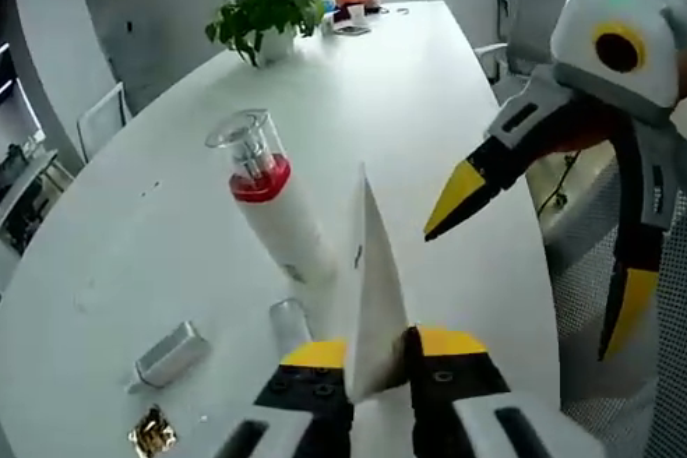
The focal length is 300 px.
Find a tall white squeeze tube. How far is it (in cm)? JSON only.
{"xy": [268, 196], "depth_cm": 18.5}
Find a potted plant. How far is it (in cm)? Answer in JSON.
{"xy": [256, 23], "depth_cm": 71.7}
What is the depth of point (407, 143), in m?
0.41
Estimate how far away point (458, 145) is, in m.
0.39
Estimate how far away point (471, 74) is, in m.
0.56
